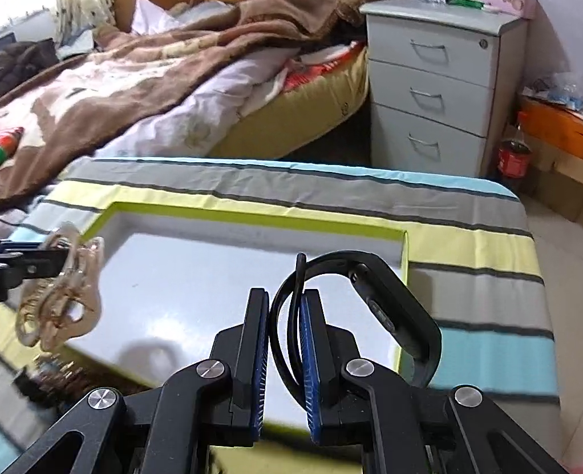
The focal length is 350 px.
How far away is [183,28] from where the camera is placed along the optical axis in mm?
1219

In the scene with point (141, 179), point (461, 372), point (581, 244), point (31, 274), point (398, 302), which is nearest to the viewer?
point (398, 302)

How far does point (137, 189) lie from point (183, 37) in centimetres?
105.5

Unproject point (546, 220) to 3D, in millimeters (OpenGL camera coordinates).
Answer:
(820, 38, -913)

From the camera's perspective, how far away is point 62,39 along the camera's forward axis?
1.87 m

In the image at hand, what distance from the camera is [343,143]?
1.20 m

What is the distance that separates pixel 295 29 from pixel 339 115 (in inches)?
11.63

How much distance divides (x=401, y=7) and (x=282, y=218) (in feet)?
2.75

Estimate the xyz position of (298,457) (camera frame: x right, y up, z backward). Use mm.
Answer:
(5, -126, -172)

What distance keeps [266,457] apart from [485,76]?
867mm

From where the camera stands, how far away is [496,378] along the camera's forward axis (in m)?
0.18

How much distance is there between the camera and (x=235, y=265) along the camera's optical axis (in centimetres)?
28.1

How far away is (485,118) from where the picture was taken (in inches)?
29.90

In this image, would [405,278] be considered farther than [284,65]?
No

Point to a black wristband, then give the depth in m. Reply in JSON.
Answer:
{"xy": [375, 303], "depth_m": 0.123}

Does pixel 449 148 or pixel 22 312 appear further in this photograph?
pixel 449 148

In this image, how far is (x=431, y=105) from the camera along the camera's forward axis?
33.61 inches

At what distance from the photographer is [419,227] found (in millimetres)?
290
